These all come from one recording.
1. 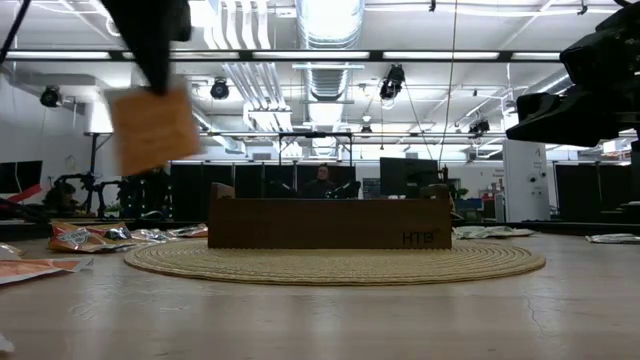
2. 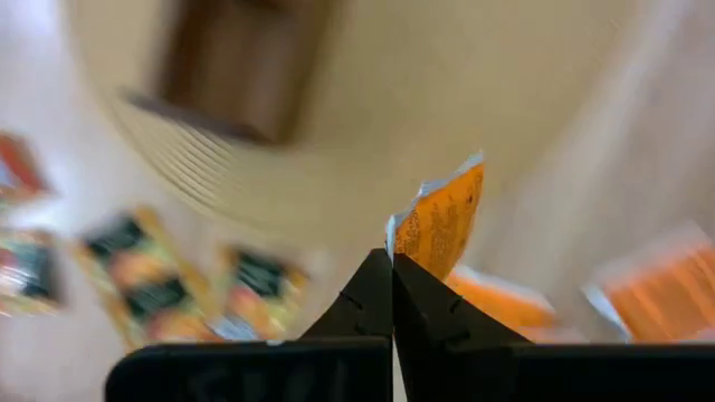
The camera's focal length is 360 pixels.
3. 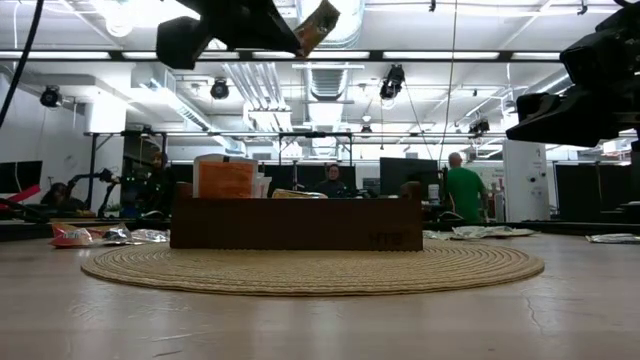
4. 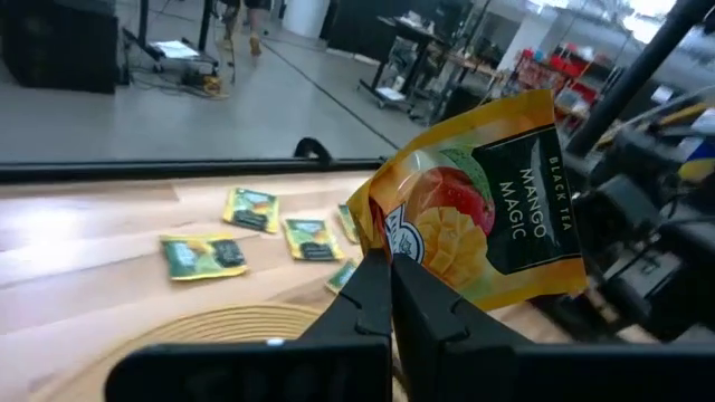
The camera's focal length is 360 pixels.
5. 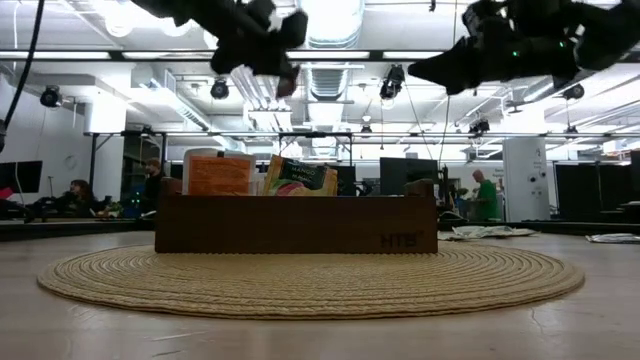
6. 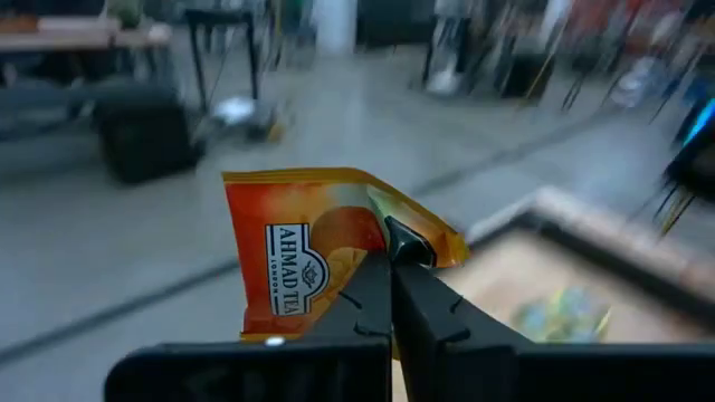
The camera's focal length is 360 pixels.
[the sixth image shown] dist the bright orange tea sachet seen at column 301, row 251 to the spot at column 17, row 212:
275.4 centimetres
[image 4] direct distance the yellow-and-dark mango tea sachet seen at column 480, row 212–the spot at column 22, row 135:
239.0 centimetres
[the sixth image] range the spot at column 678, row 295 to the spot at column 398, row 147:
267.6 centimetres
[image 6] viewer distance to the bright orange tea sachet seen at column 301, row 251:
10.6 centimetres
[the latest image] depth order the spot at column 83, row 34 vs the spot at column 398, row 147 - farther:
the spot at column 398, row 147
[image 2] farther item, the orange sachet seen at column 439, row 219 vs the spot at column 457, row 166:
the spot at column 457, row 166
